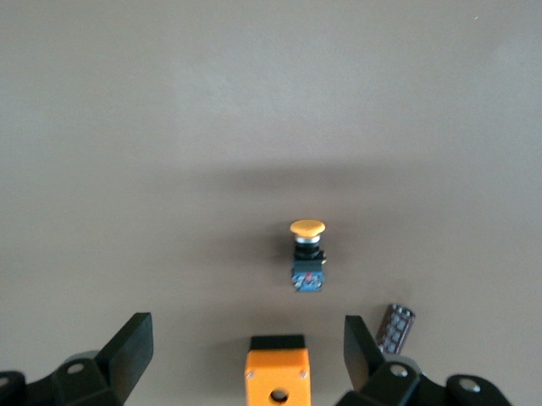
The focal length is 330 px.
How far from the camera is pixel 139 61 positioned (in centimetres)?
35.4

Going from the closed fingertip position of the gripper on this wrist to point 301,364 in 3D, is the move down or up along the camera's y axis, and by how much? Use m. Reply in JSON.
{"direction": "down", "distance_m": 0.123}

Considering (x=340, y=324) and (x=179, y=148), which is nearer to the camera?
(x=179, y=148)

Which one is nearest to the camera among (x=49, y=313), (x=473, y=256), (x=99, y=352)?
(x=99, y=352)

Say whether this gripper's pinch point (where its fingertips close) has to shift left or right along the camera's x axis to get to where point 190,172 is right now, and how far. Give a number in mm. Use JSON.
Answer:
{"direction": "left", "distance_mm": 85}

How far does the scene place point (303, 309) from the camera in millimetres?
418

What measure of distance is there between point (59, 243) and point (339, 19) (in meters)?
0.418

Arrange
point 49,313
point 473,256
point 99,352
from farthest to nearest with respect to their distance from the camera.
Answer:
1. point 49,313
2. point 473,256
3. point 99,352

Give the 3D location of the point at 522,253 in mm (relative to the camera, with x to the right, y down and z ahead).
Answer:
(303, 60, 395)

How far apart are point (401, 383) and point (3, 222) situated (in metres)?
0.477

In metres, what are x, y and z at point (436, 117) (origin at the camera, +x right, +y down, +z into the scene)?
(0.181, -0.097, 0.362)

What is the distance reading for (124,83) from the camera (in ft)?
1.180

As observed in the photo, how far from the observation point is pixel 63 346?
436mm

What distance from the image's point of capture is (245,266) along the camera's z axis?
0.406 metres

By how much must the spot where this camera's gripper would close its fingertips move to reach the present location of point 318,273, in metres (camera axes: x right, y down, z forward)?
(0.063, 0.019, 0.210)

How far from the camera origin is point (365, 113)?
362mm

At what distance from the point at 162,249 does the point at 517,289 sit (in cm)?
44.4

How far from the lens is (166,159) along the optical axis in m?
0.378

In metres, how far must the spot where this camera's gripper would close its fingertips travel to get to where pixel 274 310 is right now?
0.267

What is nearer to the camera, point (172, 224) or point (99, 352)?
point (99, 352)

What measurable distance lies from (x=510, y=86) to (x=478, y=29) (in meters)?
0.071

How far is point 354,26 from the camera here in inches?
13.49

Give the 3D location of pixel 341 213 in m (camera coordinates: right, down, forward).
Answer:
(0.081, 0.011, 0.389)

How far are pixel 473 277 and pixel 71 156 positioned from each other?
1.662ft

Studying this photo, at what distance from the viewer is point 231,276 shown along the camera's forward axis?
1.342 feet

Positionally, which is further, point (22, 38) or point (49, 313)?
point (49, 313)

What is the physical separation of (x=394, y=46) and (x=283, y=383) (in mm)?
391
